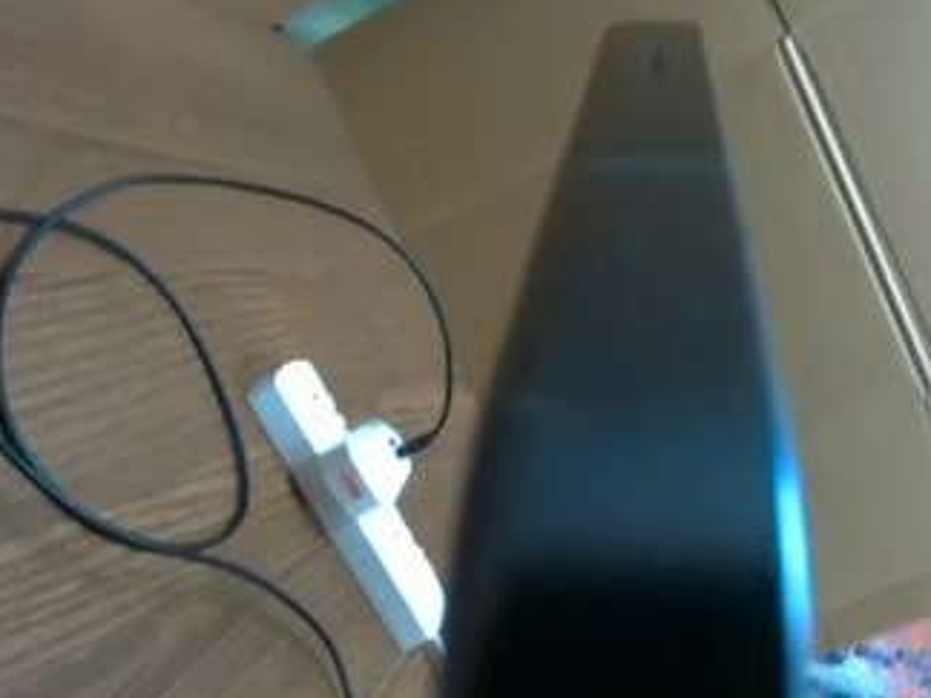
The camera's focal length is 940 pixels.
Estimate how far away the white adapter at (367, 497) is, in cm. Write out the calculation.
Actual size ≈ 6.2 cm
Edge pixels: (325, 524), (408, 472)
Apparent size = √((408 - 325)² + (524 - 472)²) = 98 px
Distance from the camera = focal length × actual size / apparent size = 940 × 6.2 / 98 = 59.5 cm
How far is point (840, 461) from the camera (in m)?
0.95
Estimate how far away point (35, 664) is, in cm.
36.3
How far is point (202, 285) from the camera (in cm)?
58.8
